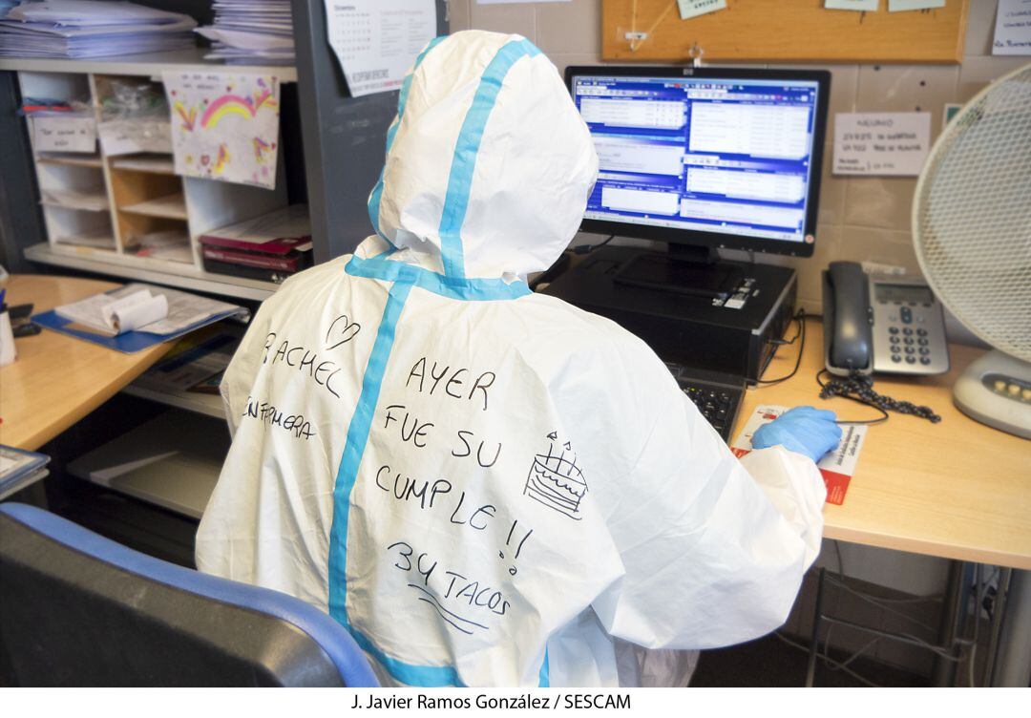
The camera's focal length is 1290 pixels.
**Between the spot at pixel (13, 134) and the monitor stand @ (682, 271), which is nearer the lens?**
The monitor stand @ (682, 271)

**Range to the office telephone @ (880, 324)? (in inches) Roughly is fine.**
75 in

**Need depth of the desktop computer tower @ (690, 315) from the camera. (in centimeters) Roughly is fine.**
189 cm

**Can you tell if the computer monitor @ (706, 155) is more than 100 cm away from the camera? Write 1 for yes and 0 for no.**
1

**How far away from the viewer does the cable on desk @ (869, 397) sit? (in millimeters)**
1836 mm

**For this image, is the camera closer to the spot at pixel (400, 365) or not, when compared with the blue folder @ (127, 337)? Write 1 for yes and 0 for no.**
1

